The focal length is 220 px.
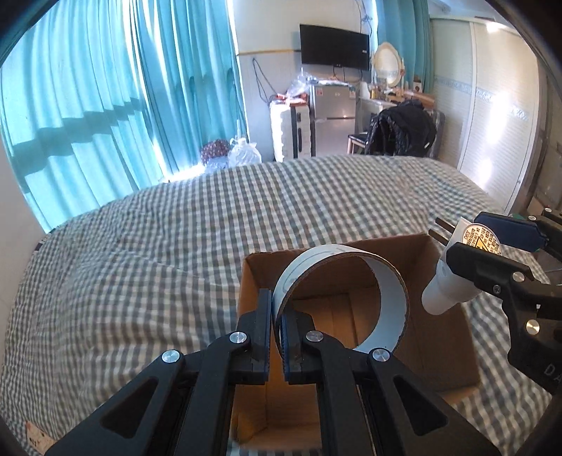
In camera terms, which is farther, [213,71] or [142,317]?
[213,71]

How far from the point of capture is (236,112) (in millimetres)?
1853

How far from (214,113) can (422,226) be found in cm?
211.9

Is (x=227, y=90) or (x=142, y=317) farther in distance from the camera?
(x=227, y=90)

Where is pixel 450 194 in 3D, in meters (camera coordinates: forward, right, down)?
(0.396, 0.446, -0.115)

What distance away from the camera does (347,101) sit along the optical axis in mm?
1497

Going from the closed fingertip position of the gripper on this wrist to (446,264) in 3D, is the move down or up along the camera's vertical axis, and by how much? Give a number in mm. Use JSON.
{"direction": "up", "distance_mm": 21}

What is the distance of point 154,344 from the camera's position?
22.9cm

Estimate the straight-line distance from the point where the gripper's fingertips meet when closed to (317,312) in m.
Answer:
0.171

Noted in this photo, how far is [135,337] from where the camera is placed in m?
0.226

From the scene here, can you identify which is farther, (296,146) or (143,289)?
(296,146)

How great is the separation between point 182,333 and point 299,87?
1.962 meters

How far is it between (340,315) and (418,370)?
0.141m

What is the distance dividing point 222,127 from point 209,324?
215.3cm

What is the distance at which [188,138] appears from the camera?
190.9 cm

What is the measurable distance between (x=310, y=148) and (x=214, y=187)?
1503mm

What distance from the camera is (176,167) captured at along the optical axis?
6.755 feet

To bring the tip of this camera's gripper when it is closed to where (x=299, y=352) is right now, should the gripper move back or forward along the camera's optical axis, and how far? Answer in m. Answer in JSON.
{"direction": "back", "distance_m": 0.058}

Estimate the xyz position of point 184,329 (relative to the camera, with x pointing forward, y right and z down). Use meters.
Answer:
(0.255, -0.118, 0.119)

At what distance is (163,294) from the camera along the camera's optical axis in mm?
285

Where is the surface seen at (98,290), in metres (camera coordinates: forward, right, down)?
(0.255, -0.276, 0.079)

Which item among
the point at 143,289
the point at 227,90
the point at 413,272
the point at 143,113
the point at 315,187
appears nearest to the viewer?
the point at 413,272

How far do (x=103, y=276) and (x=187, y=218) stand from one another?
0.687 feet

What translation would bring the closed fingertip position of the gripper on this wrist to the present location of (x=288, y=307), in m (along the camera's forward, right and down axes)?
(-0.034, 0.008, -0.004)

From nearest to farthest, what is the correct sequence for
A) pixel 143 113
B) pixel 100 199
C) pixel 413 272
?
1. pixel 413 272
2. pixel 100 199
3. pixel 143 113

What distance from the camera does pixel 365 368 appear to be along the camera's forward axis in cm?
6.1

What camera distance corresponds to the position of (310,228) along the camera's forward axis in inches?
14.79
